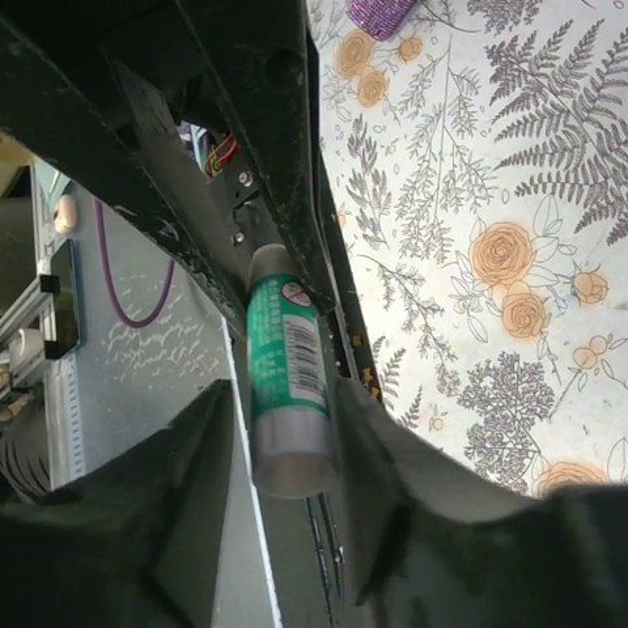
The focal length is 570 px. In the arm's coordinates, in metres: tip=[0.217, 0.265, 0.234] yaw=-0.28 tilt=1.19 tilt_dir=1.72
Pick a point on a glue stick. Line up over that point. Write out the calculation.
Glue stick: pixel (291, 424)
Spot straight below the gripper: (595, 390)
Error right in the picture ≈ 0.019 m (measured parallel to the ground, though from here the point appears left of the landing spot)
Error up in the picture ≈ -0.008 m
Picture right, in the arm's axes = (cos(yaw), sin(yaw)) = (cos(-0.28), sin(-0.28)) = (0.961, -0.276)
Picture up, in the arm's axes = (-sin(yaw), cos(yaw)) = (0.276, 0.961)
Move = error right × picture right + error up × picture up = 0.019 × (0.961, -0.276) + (-0.008) × (0.276, 0.961) = (0.016, -0.013) m
Goal = tip + move = (0.217, 0.265) + (0.016, -0.013) = (0.233, 0.252) m
Distance to move = √(0.016² + (-0.013)²) = 0.021 m
Lined up to begin with (within 0.02 m)? 0.021 ≥ 0.02, so no
